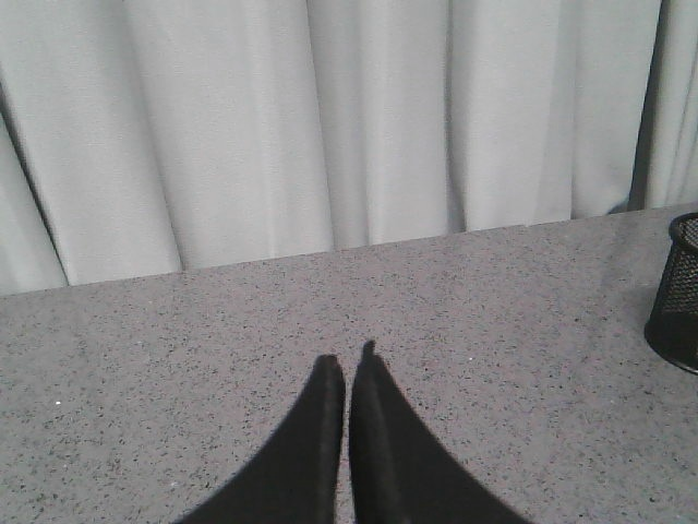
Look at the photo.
### Along the viewing direction, how far away is the point at (169, 451) in millimeters? Leave out the unit.
345

### Along the viewing direction, how far away is the point at (677, 349) in millimeters? Leave out the unit.
403

### Along the viewing direction, how far away is the point at (311, 380) in millimeters? Leave out the unit.
97

### Along the viewing direction, how far away is the point at (215, 296) in millimeters? Leave out the unit.
498

### Along the viewing direction, how far away is the point at (52, 444) in millimeters? Leave out the unit.
352

### Along the viewing direction, how far away is the point at (537, 58) in millimeters? Leave out the unit.
524

### Judging from the image, how far is the point at (169, 451) from the point at (449, 38) in millimeters? Leave out the unit.
435

